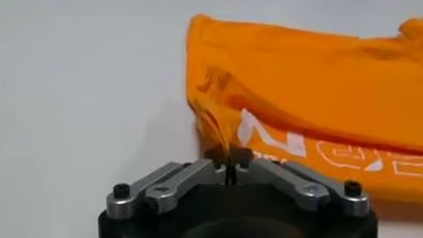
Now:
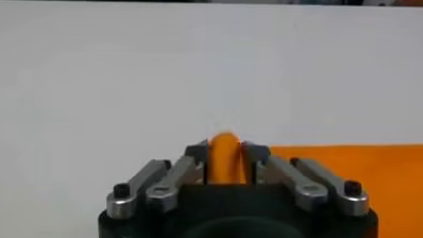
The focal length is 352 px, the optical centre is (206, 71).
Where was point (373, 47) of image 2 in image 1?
[310, 4]
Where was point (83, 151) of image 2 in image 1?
[137, 21]
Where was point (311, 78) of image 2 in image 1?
[263, 12]
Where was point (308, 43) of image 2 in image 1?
out of view
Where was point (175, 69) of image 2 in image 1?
[186, 1]
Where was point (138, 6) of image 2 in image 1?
out of view
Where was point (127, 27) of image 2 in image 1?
out of view
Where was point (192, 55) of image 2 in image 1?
out of view
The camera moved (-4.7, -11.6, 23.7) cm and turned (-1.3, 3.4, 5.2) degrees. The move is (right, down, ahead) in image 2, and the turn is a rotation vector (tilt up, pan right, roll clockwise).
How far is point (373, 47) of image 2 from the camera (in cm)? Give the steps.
Same point in image 1: (310, 4)
Lens distortion: small
Corrected for the turn = (310, 4) rotated by (1.3, -3.4, -5.2) degrees = (281, -11)
Parallax in x = 281 − 373 = -92 px
Pixels from centre = 281 − 206 = 75 px
Depth = (focal length × move right − pixels from centre × move ahead) ÷ parallax = (352 × (-4.7) − 75 × 23.7) ÷ (-92) = (-1654.4 − 1777.5) ÷ (-92) = -3431.9 ÷ (-92) = 37.3 cm
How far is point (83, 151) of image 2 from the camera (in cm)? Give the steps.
Same point in image 1: (137, 21)
Lens distortion: small
Corrected for the turn = (137, 21) rotated by (1.3, -3.4, -5.2) degrees = (110, 20)
Parallax in y = 20 − 151 = -131 px
Pixels from centre = 20 − 71 = -51 px
Depth = (focal length × move down − pixels from centre × move ahead) ÷ parallax = (352 × (-11.6) − (-51) × 23.7) ÷ (-131) = (-4083.2 − (-1208.7)) ÷ (-131) = -2874.5 ÷ (-131) = 21.9 cm
